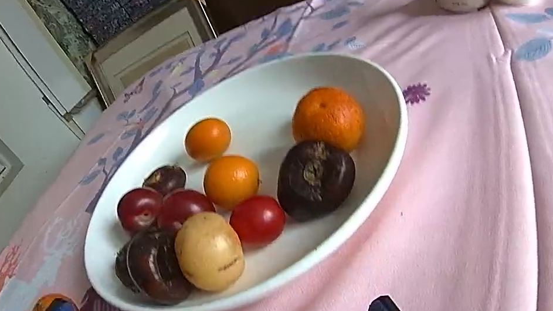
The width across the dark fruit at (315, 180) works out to 0.042m.
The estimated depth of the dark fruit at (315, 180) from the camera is 0.190m.
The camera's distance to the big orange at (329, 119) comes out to 0.202m.
